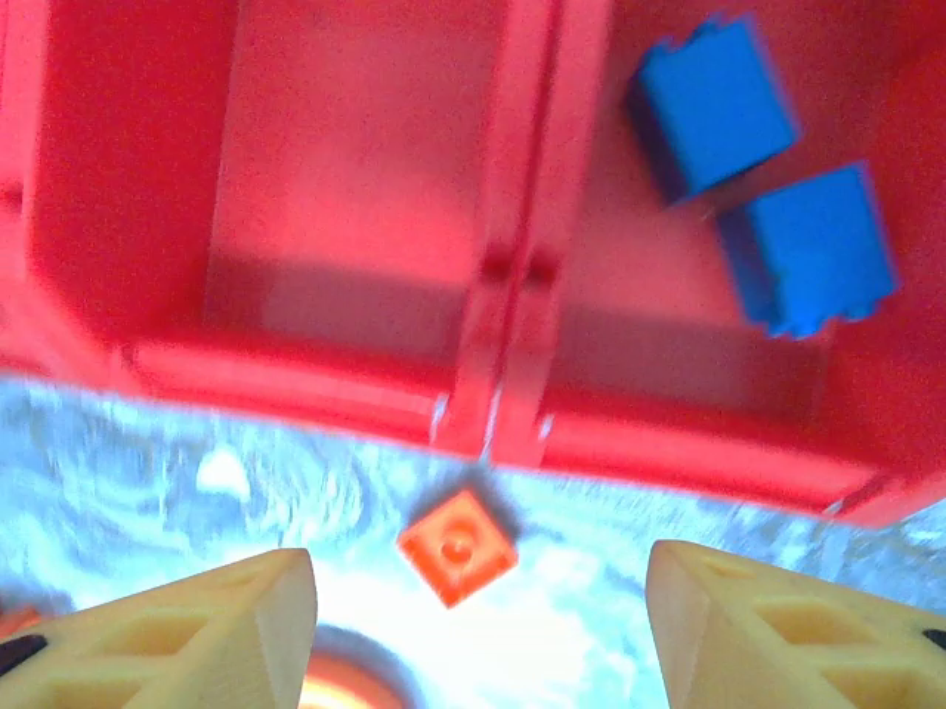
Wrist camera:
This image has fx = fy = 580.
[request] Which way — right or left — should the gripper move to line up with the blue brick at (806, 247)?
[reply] right
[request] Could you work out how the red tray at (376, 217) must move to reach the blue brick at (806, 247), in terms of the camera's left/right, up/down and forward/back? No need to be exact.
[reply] right 0.13 m, down 0.02 m, back 0.04 m
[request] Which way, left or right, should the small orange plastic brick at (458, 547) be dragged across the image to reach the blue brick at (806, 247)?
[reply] right
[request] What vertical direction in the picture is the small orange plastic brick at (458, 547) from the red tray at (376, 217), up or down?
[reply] down
